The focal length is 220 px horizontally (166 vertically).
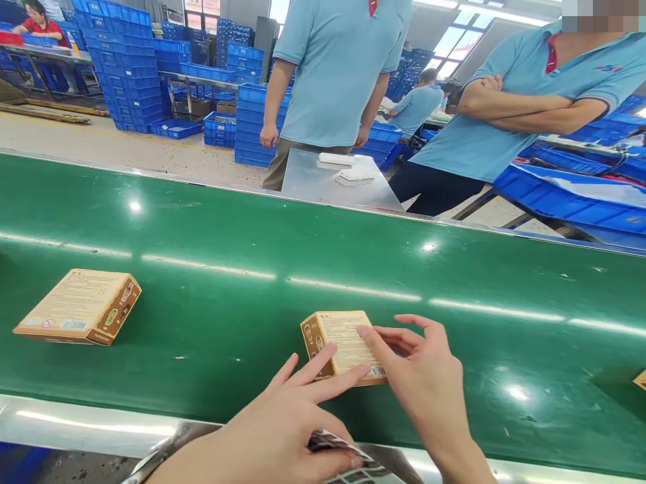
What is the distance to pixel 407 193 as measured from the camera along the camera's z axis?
1380 millimetres

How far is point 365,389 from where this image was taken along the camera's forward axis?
0.301 meters

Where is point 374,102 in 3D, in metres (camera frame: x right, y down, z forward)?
(0.220, -0.867, 1.145)

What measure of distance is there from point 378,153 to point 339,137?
1.491 meters

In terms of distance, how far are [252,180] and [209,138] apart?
118.6cm

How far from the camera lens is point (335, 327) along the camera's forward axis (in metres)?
0.287

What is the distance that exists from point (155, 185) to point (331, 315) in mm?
586

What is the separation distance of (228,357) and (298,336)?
0.352 feet

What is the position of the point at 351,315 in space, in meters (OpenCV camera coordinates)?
(0.035, 0.132, 0.311)

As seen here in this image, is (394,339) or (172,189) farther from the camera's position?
(172,189)

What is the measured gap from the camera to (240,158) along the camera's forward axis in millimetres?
2202

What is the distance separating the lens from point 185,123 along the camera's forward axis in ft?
8.223

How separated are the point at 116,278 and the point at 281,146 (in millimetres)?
1170

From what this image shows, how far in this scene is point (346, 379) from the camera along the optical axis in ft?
0.753

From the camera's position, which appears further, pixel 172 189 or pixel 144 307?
pixel 172 189

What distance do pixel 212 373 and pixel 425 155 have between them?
4.415 ft

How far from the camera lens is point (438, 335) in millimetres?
276

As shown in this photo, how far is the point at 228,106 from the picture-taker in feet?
8.886

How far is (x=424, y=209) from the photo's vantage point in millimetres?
1411

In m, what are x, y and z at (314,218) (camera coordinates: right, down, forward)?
(-0.028, -0.085, 0.599)
